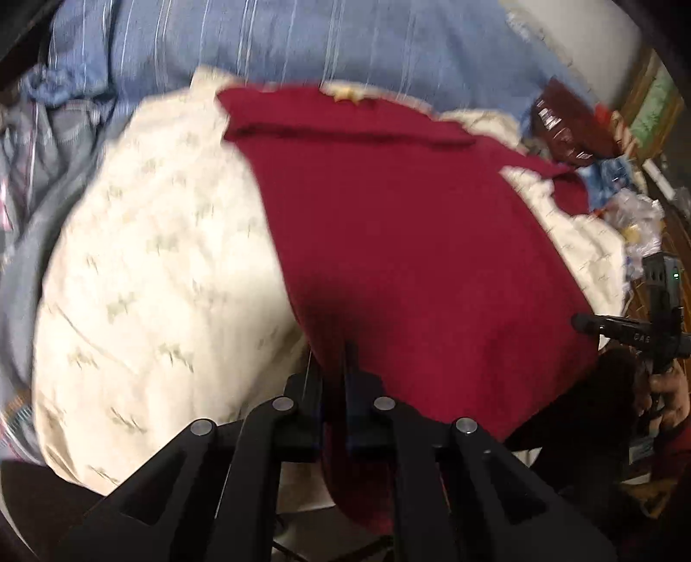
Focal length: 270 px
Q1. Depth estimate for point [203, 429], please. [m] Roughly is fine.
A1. 0.06 metres

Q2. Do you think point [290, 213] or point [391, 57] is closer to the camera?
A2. Point [290, 213]

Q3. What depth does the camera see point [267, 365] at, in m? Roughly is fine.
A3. 0.15 metres

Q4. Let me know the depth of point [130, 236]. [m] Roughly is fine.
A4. 0.15 metres

